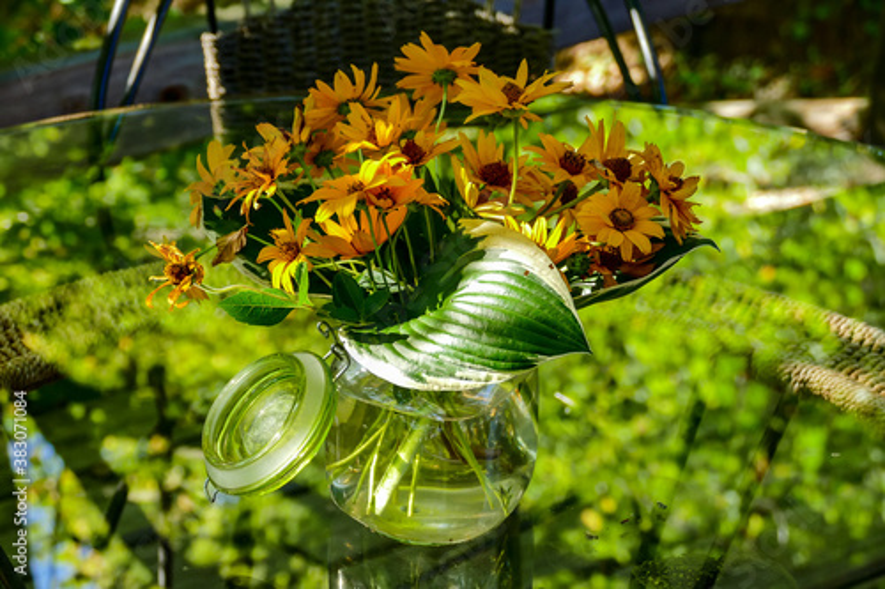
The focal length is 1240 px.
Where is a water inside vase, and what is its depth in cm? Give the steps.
Position in the image: (432, 467)
Edges: (328, 474), (533, 458)
Size in the image = √((533 - 328)² + (474 - 458)²) = 206 px
True size ≈ 11.1 cm
Distance from the camera = focal length · true size / size in the image = 1240 · 11.1 / 206 = 66.8 cm
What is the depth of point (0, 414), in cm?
80.7
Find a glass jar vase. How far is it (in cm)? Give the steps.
Position in the image: (376, 443)
Edges: (206, 421), (531, 467)
Size in the image = √((531 - 206)² + (467 - 421)²) = 328 px
True size ≈ 17.7 cm
Distance from the camera = focal length · true size / size in the image = 1240 · 17.7 / 328 = 66.9 cm
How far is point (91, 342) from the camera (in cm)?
88.9
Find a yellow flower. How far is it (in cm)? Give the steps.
Position in the image: (367, 190)
Edges: (305, 202), (420, 179)
Size in the image = √((420 - 305)² + (202 - 179)²) = 117 px
True size ≈ 5.6 cm
Distance from the camera = focal length · true size / size in the image = 1240 · 5.6 / 117 = 59.4 cm
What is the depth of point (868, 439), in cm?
77.0
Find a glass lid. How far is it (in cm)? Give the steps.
Position in the image: (268, 423)
Edges: (216, 487), (319, 358)
Size in the image = √((319 - 216)² + (487 - 358)²) = 165 px
True size ≈ 8.8 cm
Distance from the camera = focal length · true size / size in the image = 1240 · 8.8 / 165 = 66.1 cm
